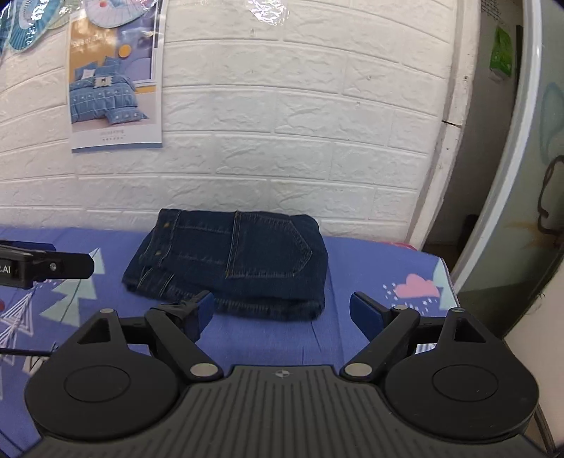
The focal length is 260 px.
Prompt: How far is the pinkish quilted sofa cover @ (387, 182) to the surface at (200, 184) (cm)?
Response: not visible

Prompt: Quick one: how much further out is the surface at (499, 272) than the surface at (372, 265) (cm)?
Response: 17.2 cm

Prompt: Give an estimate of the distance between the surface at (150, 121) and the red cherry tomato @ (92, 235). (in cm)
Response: red cherry tomato not visible

Prompt: From where this photo was taken, how far away is the jeans @ (239, 257) (cm)?
Response: 32.9 cm

